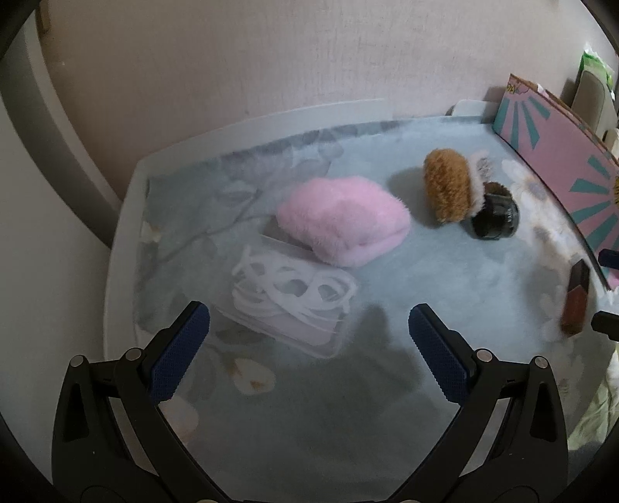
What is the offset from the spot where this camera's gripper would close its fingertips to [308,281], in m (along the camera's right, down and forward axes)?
(0.000, -0.013, 0.003)

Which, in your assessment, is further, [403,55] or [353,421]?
[403,55]

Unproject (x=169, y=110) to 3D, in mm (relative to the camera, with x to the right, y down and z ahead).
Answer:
(-133, -126, 173)

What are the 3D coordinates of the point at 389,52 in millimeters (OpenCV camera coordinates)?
(85, -203, 184)

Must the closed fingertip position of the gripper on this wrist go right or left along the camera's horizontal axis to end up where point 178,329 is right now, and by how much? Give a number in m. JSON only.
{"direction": "left", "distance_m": 0.051}

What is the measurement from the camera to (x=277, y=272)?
138 millimetres

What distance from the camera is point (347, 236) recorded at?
0.453 feet

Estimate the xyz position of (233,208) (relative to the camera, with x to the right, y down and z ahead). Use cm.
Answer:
(-5.6, -2.5, 16.9)

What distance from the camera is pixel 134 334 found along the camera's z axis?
120 mm

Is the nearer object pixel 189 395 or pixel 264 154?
pixel 189 395

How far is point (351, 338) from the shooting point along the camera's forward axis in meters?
0.115

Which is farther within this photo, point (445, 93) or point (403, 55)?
point (445, 93)

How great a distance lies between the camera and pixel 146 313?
0.418 feet

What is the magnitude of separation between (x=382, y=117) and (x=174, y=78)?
0.730 feet

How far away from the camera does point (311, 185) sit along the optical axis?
0.139m

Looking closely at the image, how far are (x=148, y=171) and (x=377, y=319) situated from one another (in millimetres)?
243

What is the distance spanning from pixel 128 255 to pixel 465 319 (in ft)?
0.768

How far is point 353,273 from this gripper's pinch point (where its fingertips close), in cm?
3.1

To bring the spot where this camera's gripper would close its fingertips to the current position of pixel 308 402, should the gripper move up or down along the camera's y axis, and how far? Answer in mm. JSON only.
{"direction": "down", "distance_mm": 42}

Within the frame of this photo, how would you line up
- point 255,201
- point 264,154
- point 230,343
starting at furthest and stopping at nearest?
point 264,154 → point 255,201 → point 230,343

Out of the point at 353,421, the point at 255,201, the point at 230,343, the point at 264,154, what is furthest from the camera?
the point at 264,154

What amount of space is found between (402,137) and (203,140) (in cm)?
20.3

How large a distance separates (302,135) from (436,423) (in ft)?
0.826

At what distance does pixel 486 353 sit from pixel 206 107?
26.7 centimetres

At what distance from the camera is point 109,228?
0.588 ft

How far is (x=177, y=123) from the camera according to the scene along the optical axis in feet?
0.614

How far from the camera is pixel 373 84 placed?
21.6cm
